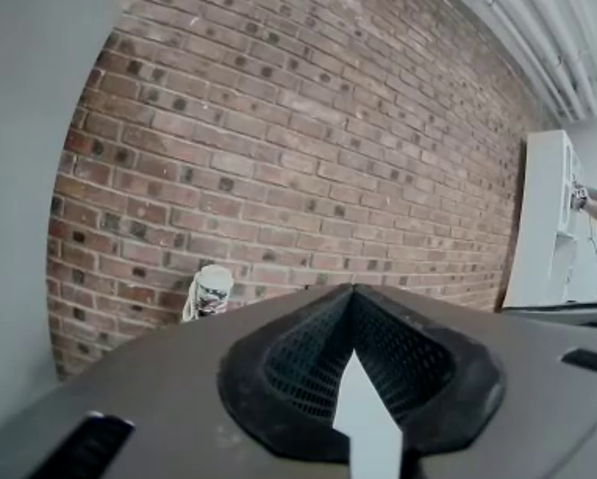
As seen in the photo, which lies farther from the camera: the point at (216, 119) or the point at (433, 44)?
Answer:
The point at (433, 44).
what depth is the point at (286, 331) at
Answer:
8.3 centimeters.
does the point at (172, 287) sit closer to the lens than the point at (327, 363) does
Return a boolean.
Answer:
False
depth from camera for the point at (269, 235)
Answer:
69.7 centimeters.
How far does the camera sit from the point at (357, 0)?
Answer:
55.9 centimeters.
